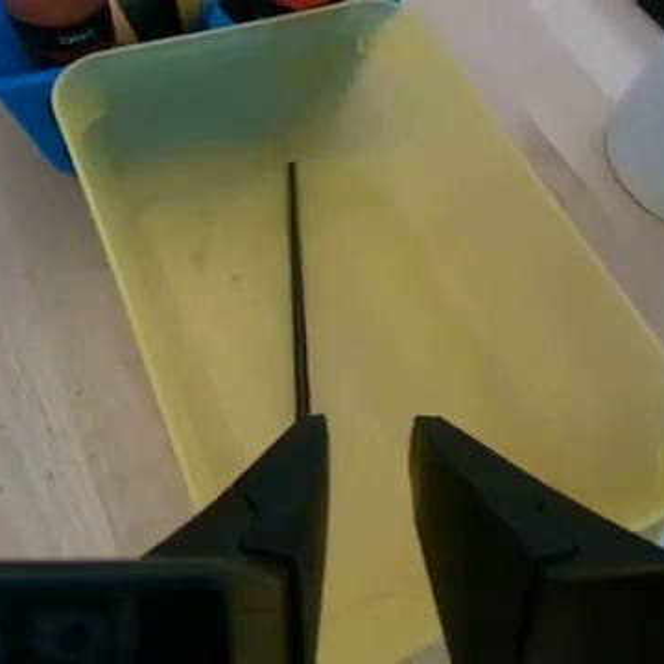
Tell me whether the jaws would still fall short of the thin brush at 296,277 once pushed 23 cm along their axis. No.
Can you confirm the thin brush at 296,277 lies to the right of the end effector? No.
